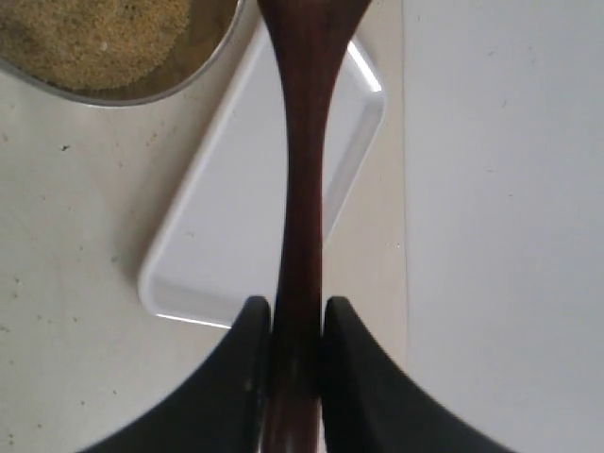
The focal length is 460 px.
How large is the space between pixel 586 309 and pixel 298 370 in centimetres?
50.8

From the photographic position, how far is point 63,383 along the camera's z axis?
28.1 cm

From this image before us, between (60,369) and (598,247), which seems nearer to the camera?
(60,369)

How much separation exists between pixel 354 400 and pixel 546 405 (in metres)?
0.678

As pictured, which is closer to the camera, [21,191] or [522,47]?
[21,191]

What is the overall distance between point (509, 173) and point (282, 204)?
243mm

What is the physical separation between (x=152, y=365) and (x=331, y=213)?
0.209 meters

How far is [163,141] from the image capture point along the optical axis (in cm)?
28.6

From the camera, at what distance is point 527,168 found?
46.0 cm

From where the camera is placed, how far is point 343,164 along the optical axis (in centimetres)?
44.9

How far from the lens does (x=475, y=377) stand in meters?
0.694

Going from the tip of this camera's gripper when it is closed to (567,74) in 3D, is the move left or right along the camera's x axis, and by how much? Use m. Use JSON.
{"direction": "right", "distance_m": 0.223}

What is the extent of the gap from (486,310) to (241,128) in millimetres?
435

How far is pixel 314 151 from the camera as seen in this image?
108mm

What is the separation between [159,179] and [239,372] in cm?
22.9

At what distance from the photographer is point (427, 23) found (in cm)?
44.9

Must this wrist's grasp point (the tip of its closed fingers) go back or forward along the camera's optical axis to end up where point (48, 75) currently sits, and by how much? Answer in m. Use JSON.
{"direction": "forward", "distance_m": 0.054}

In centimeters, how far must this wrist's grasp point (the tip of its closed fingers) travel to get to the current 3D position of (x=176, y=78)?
13.8

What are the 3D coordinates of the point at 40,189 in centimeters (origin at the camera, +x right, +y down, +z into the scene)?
(-13.1, -0.9, 23.7)

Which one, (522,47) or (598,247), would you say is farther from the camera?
(598,247)

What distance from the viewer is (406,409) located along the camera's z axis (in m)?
0.071

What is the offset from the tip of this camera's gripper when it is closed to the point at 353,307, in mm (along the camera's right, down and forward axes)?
(65, 90, 442)

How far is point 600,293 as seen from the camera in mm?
478

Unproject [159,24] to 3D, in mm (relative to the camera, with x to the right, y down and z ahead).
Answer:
(-64, -83, 214)

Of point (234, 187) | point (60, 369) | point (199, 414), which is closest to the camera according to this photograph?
point (199, 414)

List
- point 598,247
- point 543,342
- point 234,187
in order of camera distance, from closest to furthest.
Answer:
point 234,187 < point 598,247 < point 543,342

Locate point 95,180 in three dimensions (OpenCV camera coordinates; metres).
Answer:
(-0.113, -0.014, 0.259)
